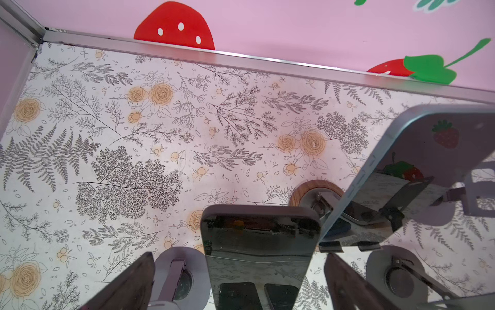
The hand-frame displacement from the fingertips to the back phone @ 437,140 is 0.11 m to the right, 0.06 m up and 0.03 m forward.
